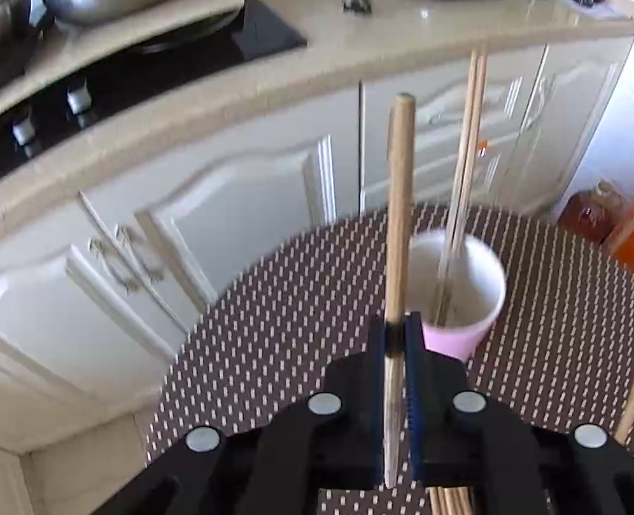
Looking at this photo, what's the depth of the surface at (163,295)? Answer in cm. I'd estimate 64.7 cm.
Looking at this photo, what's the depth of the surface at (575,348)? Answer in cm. I'd estimate 30.7 cm.
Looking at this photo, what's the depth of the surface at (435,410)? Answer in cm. I'd estimate 7.6 cm.
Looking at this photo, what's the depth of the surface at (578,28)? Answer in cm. I'd estimate 54.0 cm.
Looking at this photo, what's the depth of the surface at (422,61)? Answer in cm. I'd estimate 48.6 cm.
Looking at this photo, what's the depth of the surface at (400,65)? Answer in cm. I'd estimate 47.7 cm.
